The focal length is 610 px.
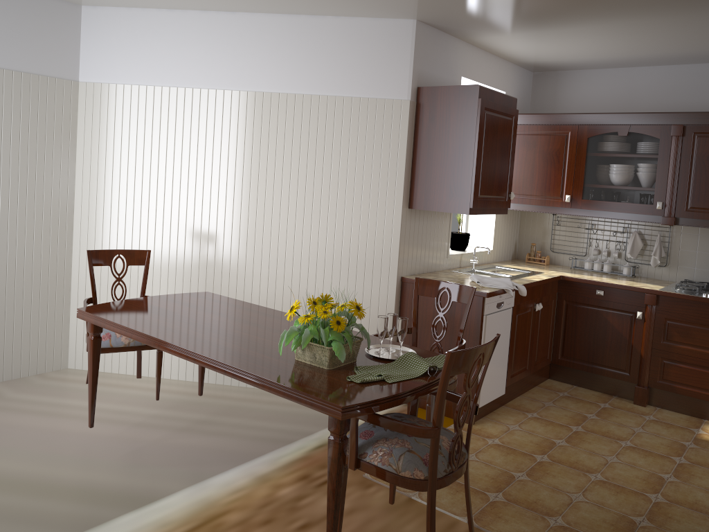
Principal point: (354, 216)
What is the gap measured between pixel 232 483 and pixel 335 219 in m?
1.71

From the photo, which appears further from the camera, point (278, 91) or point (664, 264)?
point (664, 264)

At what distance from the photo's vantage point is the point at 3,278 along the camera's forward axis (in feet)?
12.6

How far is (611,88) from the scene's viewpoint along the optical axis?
4.91 m

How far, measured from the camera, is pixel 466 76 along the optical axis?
4401 mm

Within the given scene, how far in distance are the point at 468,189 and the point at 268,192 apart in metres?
1.28

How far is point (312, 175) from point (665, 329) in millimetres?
2606

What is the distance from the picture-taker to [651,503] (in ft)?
9.47

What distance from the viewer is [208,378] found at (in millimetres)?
4103

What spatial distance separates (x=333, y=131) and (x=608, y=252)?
2.54m

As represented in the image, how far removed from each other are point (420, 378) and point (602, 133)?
310 centimetres

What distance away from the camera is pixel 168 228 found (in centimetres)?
407

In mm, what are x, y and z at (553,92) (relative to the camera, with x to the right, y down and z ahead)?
(1691, -1058, 5201)

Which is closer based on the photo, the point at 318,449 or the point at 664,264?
the point at 318,449

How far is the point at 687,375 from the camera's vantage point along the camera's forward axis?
407cm

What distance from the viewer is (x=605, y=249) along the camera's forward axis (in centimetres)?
492

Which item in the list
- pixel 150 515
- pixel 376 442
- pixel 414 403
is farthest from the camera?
pixel 150 515

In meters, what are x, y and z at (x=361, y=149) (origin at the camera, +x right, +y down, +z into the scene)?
(0.04, -0.43, 3.91)

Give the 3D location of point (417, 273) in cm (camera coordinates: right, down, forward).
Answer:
(43, 38, 413)

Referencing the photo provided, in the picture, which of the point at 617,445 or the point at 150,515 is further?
the point at 617,445

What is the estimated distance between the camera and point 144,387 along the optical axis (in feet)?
12.9

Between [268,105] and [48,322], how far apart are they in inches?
81.0

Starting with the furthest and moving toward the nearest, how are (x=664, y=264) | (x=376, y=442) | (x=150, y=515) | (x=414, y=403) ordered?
(x=664, y=264) > (x=150, y=515) > (x=414, y=403) > (x=376, y=442)
